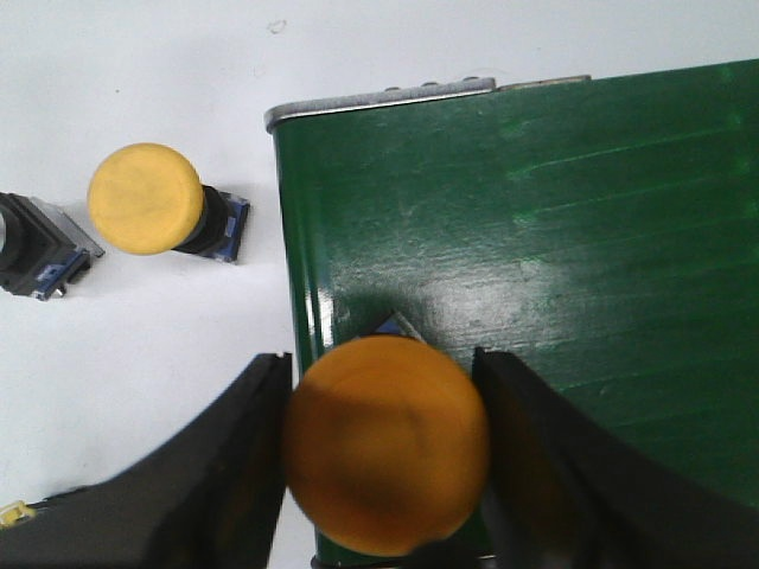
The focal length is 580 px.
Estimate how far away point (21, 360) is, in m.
0.27
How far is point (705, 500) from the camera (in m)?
0.07
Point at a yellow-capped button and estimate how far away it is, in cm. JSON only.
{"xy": [146, 189], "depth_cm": 19.5}
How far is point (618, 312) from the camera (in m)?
0.19
